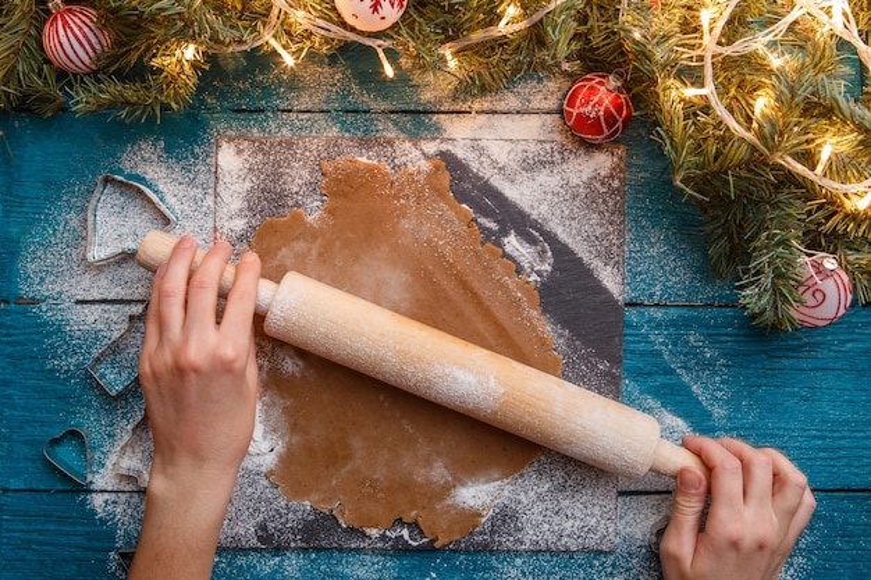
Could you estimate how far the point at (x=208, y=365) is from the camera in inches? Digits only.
28.3
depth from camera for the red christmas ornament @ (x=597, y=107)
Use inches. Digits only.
30.3
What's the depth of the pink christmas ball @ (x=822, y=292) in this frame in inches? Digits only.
29.7
